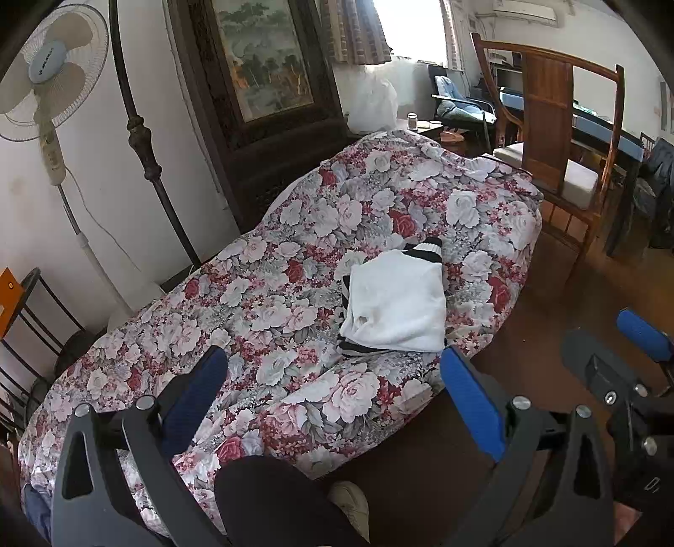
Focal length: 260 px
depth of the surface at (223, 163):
836 millimetres
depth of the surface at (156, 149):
814 millimetres
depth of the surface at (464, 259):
509 millimetres
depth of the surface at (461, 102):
1508 millimetres
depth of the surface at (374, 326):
446 millimetres
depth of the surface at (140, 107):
668 millimetres
